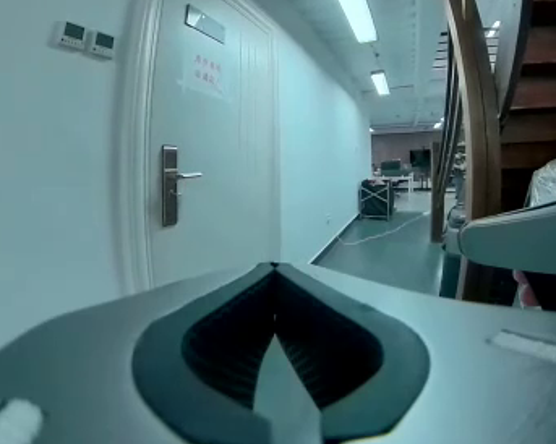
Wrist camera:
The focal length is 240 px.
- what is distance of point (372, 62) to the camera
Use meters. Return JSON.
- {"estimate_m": 2.78}
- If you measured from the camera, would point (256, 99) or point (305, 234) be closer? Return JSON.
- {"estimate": "point (256, 99)"}
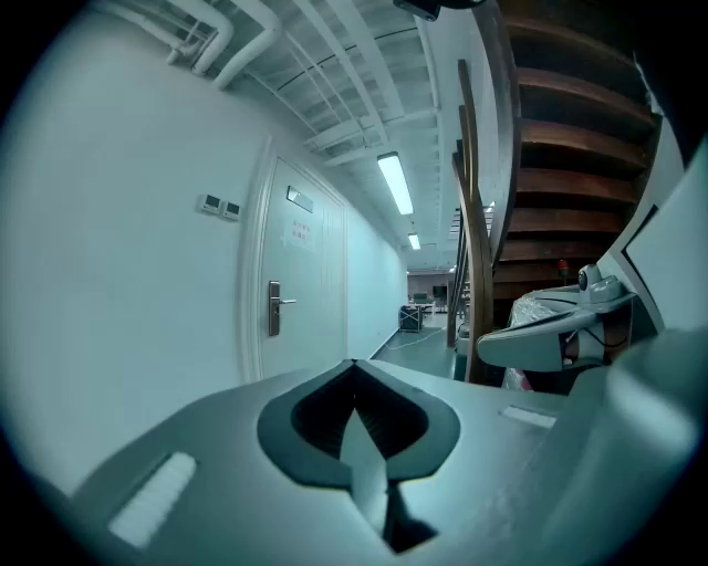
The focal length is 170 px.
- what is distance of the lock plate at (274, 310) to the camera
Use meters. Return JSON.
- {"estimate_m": 0.92}
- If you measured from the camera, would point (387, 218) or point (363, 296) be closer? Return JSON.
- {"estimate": "point (363, 296)"}
